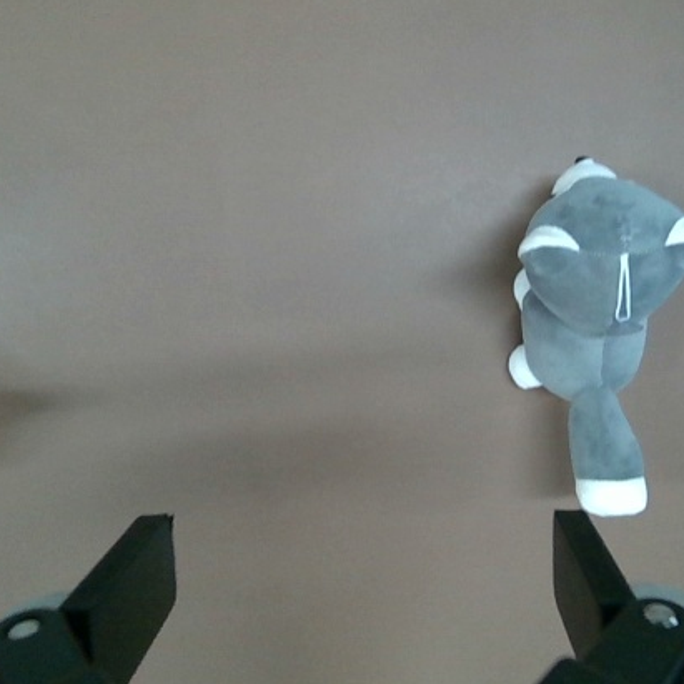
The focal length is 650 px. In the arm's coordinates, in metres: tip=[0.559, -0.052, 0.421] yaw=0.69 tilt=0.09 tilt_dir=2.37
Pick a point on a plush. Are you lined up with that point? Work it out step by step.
Plush: pixel (608, 248)
Spot straight below the gripper: (395, 341)
Gap right in the image ~ 0.147 m
Gap up in the image ~ 0.077 m
Image right, in the arm's axes = (cos(yaw), sin(yaw)) = (cos(0.69), sin(0.69)) = (0.771, 0.637)
Image up, in the arm's axes = (-sin(yaw), cos(yaw)) = (-0.637, 0.771)
Move = gap right * image right + gap up * image up = 0.147 * (0.771, 0.637) + 0.077 * (-0.637, 0.771) = (0.064, 0.153) m
Target = tip + move = (0.559, -0.052) + (0.064, 0.153) = (0.623, 0.101) m
Distance to move = sqrt(0.064**2 + 0.153**2) = 0.166 m
Lined up (within 0.02 m)? 0.166 >= 0.02, so no
